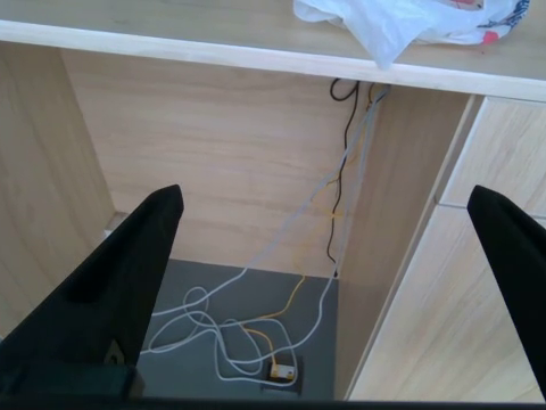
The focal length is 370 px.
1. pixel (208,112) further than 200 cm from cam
No
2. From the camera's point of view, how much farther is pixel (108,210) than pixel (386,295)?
61.5 cm
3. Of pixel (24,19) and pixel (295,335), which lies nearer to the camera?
Pixel (24,19)
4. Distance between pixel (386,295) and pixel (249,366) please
66.9 cm
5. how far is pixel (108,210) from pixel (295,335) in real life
68.4 cm
